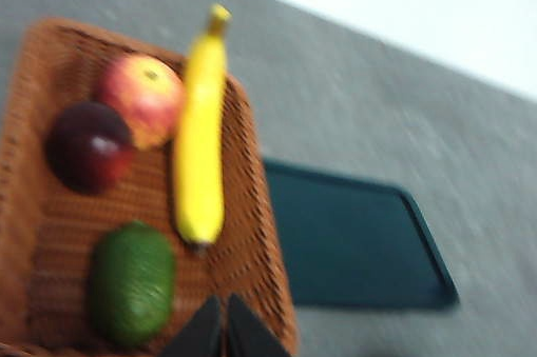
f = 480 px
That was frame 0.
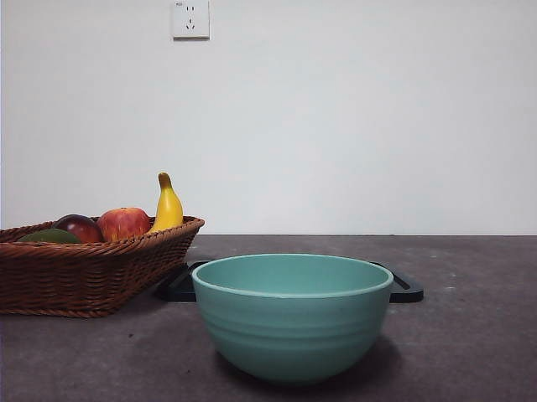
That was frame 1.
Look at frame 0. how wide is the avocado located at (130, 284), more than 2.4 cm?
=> Yes
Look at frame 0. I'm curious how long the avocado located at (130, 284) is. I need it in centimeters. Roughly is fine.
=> Roughly 8 cm
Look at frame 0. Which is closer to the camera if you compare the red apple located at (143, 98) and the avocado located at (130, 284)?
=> The avocado
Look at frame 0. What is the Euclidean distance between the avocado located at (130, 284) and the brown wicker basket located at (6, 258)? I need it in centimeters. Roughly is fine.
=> Roughly 7 cm
